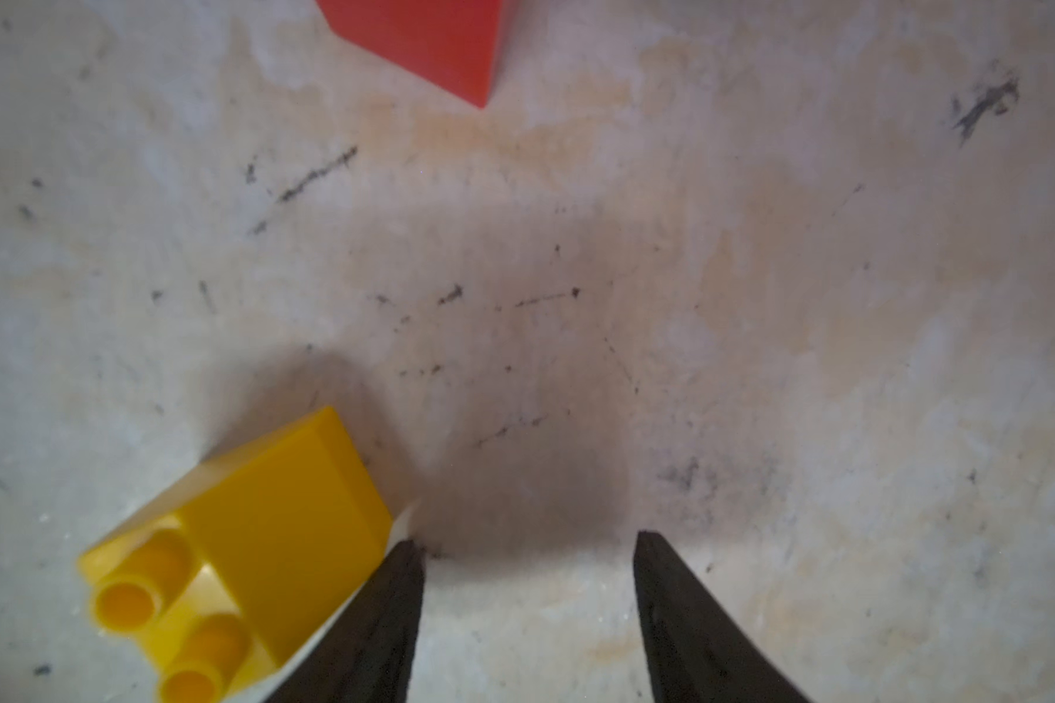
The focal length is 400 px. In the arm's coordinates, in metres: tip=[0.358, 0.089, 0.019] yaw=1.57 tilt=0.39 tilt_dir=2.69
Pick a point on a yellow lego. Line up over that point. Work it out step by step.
Yellow lego: at (233, 564)
Spot straight below the gripper: (520, 545)
Offset right in the picture ≈ -0.053 m
Offset up in the picture ≈ 0.019 m (measured in the arm's xy plane; from this camera angle, the point appears below the landing spot)
Picture right, in the arm's axes = (cos(yaw), sin(yaw)) = (cos(1.57), sin(1.57)) = (0.001, 1.000)
Picture up, in the arm's axes = (-sin(yaw), cos(yaw)) = (-1.000, 0.001)
Move = offset right × picture right + offset up × picture up = -0.053 × (0.001, 1.000) + 0.019 × (-1.000, 0.001) = (-0.019, -0.053) m
New position = tip + move = (0.358, 0.089) + (-0.019, -0.053) = (0.339, 0.036) m
Distance to move = √((-0.019)² + (-0.053)²) = 0.056 m
Already lined up (within 0.02 m)? 0.056 ≥ 0.02, so no
